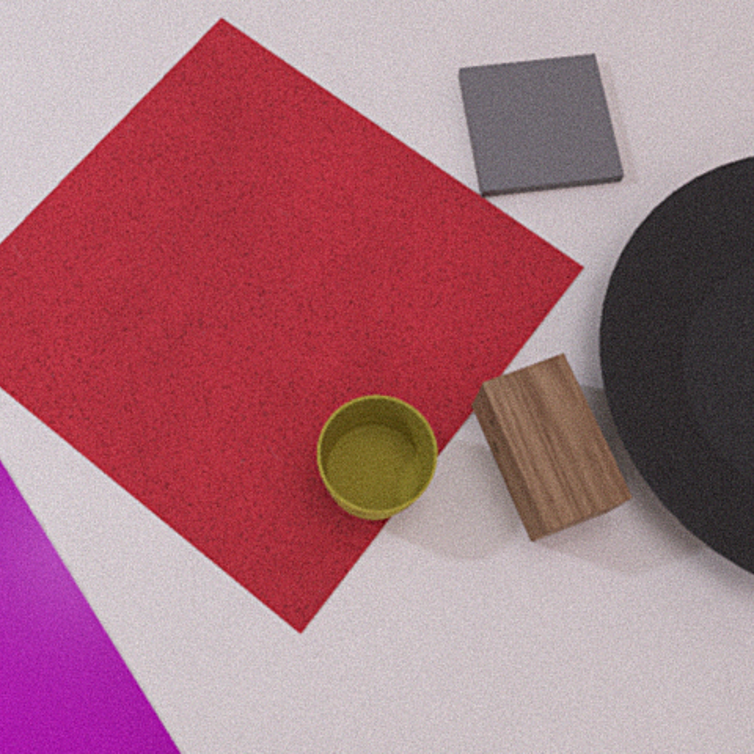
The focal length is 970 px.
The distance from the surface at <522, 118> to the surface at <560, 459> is 8.3 inches.
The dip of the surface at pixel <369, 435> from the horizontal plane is 0°.
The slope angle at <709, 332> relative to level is 0°.
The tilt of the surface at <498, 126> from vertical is 90°.
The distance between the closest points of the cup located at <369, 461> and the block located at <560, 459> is 1.3 inches.
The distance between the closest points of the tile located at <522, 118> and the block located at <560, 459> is 4.4 inches.
